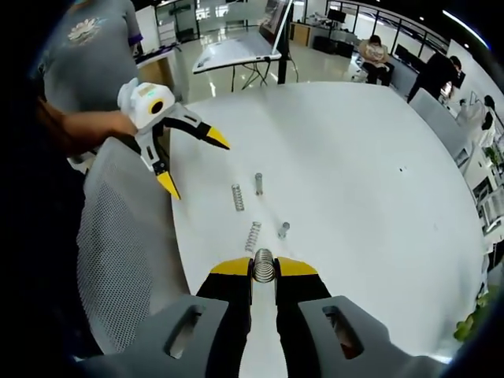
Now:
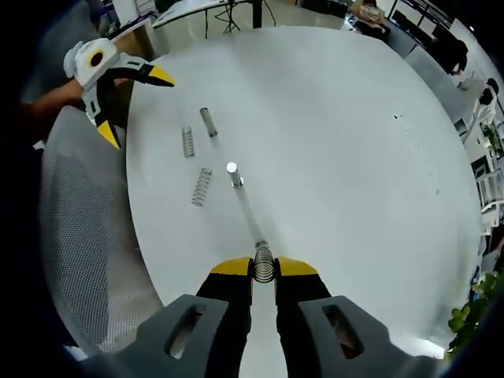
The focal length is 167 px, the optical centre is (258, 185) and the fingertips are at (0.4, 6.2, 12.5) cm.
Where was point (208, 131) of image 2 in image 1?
[256, 190]
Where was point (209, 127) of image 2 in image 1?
[258, 187]
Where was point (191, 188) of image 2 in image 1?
[244, 238]
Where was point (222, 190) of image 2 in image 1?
[269, 240]
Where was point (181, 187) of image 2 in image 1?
[234, 237]
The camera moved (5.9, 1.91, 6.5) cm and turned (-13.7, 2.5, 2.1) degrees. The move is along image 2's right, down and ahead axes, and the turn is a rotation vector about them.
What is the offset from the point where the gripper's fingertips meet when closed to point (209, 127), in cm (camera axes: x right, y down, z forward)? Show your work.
In image 1: (258, 187)
Lens distortion: too large to triangulate
Depth by eye ≈ 22.6 cm
Right of the camera ≈ -7.1 cm
Down from the camera ≈ -8.5 cm
Offset = (right, down, depth) − fingertips = (-7.1, -8.5, 22.6) − (0.4, 6.2, 12.5) = (-7.5, -14.7, 10.1) cm
Is that point where the fingertips would close? no
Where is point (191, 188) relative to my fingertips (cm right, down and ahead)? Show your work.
In image 1: (244, 238)
Lens distortion: small
Corrected for the turn = (244, 238) rotated by (13.7, -2.5, -2.1) degrees = (239, 197)
Disparity in x = 239 − 191 = 48 px
Pixels from centre = 239 − 258 = -19 px
Depth = (focal length × move right − pixels from centre × move ahead) / disparity = (167 × 5.9 − (-19) × 6.5) / 48 = (985.3 − (-123.5)) / 48 = 1108.8 / 48 = 23.1 cm
Right of the camera ≈ -9.8 cm
Down from the camera ≈ 0.4 cm
Offset = (right, down, depth) − fingertips = (-9.8, 0.4, 23.1) − (0.4, 6.2, 12.5) = (-10.2, -5.8, 10.6) cm
Is that point where the fingertips would close? no
